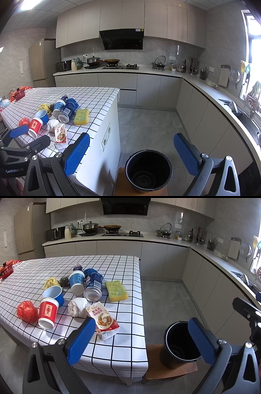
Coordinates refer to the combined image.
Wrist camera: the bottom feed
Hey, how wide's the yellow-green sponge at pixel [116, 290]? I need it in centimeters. Something like 6 cm.
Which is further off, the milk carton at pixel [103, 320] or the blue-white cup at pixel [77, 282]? It would be the blue-white cup.
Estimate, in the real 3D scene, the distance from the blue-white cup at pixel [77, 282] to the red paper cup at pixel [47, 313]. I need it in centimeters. roughly 16 cm
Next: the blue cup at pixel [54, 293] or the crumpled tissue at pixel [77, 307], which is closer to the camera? Going with the crumpled tissue.
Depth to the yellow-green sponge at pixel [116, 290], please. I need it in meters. 0.38 m or so.
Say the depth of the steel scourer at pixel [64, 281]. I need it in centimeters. Roughly 39 cm.
